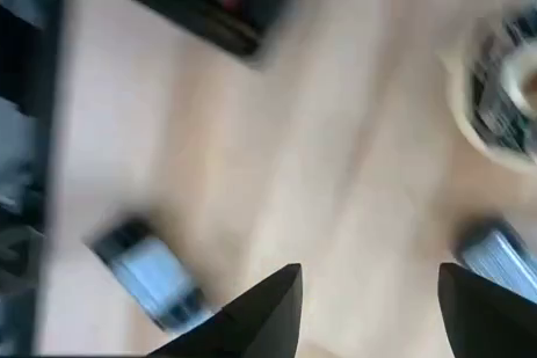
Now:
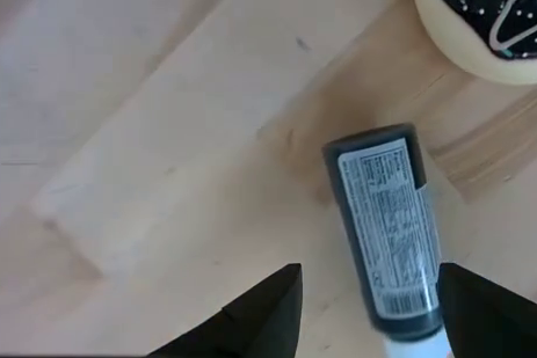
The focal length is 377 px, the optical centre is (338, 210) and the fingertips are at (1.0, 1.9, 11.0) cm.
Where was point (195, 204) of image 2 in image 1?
[384, 302]
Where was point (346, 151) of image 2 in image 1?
[465, 247]
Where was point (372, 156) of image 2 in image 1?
[484, 248]
